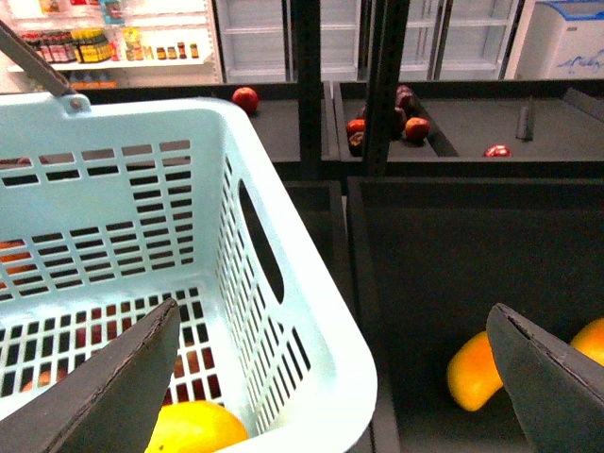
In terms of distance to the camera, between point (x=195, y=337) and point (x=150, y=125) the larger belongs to point (x=195, y=337).
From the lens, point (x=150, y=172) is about 30.3 cm away.
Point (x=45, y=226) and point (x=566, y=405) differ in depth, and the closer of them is point (x=566, y=405).
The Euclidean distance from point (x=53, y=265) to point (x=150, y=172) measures 13.3 cm.
